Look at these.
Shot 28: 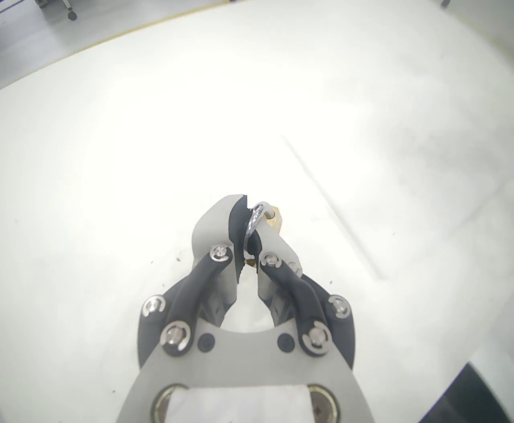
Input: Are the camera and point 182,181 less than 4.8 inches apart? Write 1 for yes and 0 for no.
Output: 0
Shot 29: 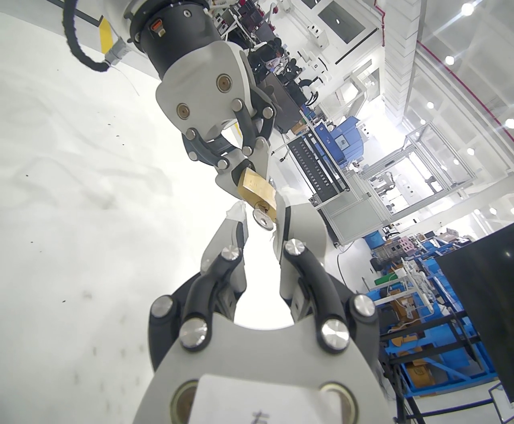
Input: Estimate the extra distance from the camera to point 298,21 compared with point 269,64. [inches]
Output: It's 42.6 inches deeper.
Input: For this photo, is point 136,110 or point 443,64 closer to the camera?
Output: Point 136,110 sits closer.
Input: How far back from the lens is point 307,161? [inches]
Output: Approximately 109.7 inches.
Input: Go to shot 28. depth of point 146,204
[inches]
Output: I'd say 7.8 inches.
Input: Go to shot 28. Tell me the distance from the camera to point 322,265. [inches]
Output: Point 322,265 sits about 7.4 inches away.
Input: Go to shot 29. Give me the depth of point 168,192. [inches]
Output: Looks like 12.4 inches.
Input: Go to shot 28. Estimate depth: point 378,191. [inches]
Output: Roughly 8.5 inches from the viewpoint.
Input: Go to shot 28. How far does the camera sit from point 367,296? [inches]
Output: Roughly 7.1 inches.
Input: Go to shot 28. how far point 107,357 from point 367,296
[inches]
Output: Roughly 9.4 inches.
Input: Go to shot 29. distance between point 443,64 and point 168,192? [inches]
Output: Just about 252.6 inches.
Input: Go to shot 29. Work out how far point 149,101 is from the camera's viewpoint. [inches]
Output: Looks like 15.6 inches.
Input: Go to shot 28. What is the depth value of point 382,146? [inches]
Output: Approximately 9.2 inches.
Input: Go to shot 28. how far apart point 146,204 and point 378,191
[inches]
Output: Around 10.0 inches, point to point.
